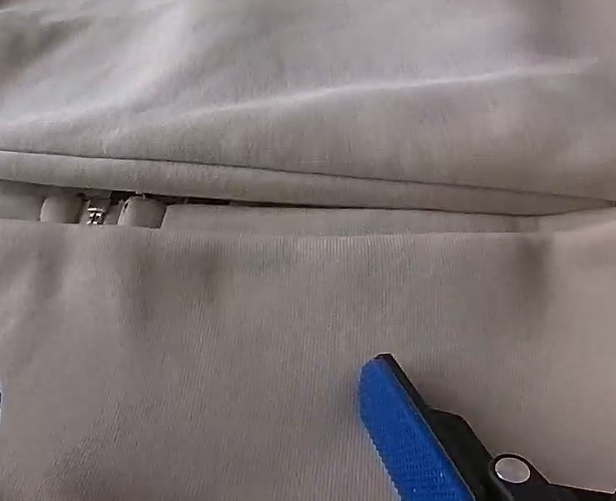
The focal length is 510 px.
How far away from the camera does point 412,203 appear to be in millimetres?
140

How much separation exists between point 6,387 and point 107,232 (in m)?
0.06

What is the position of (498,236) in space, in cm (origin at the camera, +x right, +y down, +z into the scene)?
(5.3, -0.3, 13.4)

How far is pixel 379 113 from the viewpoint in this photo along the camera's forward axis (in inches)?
5.58

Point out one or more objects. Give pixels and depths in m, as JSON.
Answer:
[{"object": "jacket", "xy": [290, 87], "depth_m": 0.159}]

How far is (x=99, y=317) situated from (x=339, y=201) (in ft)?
0.25

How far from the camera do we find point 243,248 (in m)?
0.14

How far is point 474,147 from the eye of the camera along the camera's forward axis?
0.13 metres

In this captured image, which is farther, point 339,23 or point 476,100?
point 339,23

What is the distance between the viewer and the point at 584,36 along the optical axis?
0.524 ft

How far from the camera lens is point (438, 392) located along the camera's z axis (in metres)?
0.12

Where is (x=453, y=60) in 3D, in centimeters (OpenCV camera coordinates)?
(5.2, -6.2, 15.8)

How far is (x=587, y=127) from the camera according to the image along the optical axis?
130 mm

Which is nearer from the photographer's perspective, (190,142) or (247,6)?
(190,142)

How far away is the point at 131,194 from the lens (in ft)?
0.51

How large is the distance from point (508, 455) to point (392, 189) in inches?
3.11

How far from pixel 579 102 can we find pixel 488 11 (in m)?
0.06

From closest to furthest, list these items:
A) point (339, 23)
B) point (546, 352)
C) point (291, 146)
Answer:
1. point (546, 352)
2. point (291, 146)
3. point (339, 23)
